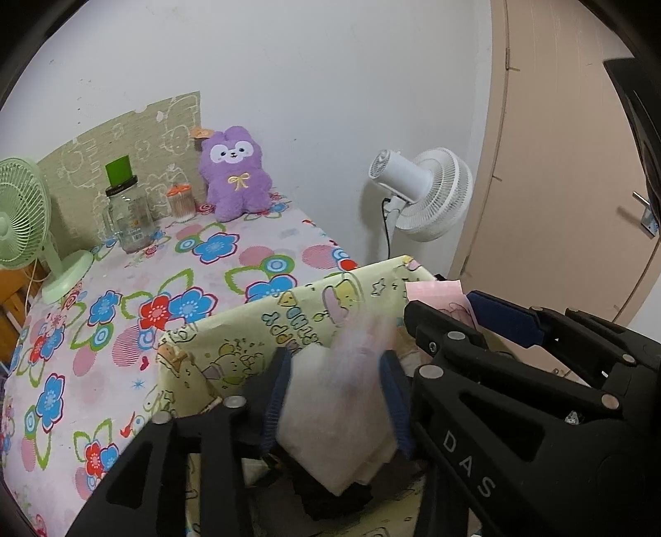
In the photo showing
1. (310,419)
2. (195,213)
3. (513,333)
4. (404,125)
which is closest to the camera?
(513,333)

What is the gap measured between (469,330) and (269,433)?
0.266 feet

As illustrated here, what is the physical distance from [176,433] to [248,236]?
15.30 inches

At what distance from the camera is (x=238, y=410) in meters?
0.071

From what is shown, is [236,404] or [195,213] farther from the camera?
[195,213]

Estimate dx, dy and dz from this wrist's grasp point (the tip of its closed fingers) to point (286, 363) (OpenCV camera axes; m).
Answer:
(-0.020, -0.002, -0.025)

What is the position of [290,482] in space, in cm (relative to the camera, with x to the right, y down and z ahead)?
(-2.9, 13.2, 13.6)

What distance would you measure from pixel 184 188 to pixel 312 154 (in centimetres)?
35.3

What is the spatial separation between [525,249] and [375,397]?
1.049 m

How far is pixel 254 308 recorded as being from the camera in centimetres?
15.4

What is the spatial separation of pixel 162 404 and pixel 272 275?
24.9 cm

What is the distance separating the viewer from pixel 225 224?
455mm

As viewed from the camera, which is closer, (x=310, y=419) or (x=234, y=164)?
(x=310, y=419)

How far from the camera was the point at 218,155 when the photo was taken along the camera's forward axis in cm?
42.7

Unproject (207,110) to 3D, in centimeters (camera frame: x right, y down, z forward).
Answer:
(-28.3, -40.1, 41.3)

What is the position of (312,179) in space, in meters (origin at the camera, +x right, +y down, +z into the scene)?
(-0.057, -0.306, 0.662)

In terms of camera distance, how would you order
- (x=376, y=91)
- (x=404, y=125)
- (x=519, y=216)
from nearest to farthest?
1. (x=376, y=91)
2. (x=404, y=125)
3. (x=519, y=216)

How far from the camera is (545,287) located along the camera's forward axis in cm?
76.1

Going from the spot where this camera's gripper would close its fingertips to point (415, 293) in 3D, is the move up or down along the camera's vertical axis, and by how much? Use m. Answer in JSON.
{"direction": "up", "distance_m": 0.032}

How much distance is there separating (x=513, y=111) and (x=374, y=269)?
3.426ft

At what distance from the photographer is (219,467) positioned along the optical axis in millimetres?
48

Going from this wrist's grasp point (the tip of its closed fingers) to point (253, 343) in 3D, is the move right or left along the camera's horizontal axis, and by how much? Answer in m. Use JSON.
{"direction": "left", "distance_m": 0.054}

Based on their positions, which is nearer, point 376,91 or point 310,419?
point 310,419

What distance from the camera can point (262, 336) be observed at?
16.5cm

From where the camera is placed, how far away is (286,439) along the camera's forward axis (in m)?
0.120

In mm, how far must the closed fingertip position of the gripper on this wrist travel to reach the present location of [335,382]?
26

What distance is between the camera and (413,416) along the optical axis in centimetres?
6.1
